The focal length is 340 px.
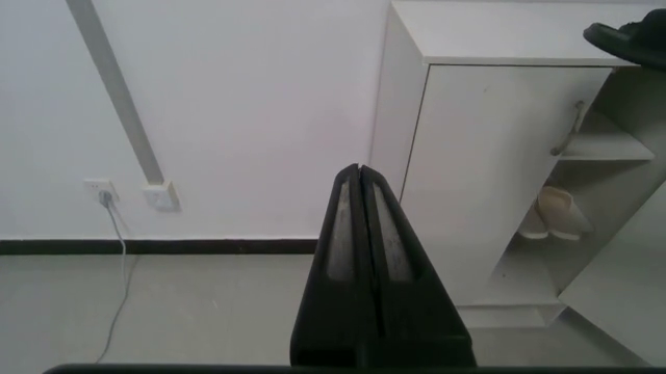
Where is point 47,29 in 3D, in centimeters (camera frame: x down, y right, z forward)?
(-29.5, -52.1, 62.2)

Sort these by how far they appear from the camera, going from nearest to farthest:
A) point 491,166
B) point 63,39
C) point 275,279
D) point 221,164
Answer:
point 491,166 < point 63,39 < point 221,164 < point 275,279

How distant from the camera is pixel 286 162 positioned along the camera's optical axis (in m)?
0.840

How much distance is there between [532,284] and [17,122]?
4.195 feet

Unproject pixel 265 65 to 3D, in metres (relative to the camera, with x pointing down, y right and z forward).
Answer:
(-0.246, -0.131, 0.674)

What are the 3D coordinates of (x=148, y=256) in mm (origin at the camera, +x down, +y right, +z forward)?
(206, -574, 1062)

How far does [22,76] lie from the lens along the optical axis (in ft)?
2.233

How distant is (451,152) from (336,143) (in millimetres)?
358

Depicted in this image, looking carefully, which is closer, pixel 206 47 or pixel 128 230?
pixel 206 47

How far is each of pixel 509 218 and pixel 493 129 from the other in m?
0.215

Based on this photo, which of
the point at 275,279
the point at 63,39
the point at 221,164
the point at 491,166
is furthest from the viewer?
the point at 275,279

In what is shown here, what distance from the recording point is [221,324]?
2.998 ft

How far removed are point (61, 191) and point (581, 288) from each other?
130.4 cm

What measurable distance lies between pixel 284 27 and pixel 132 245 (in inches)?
31.91

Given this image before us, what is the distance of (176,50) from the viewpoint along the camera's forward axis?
0.650 metres

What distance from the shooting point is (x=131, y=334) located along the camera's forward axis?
2.929ft

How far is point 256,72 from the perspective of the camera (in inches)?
26.91

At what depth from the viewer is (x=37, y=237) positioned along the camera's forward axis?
40.00 inches

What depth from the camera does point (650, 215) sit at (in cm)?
61.0

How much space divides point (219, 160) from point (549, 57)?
0.688 m

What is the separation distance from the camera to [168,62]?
2.181 ft

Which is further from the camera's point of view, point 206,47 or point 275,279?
point 275,279

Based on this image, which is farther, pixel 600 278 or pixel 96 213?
pixel 96 213
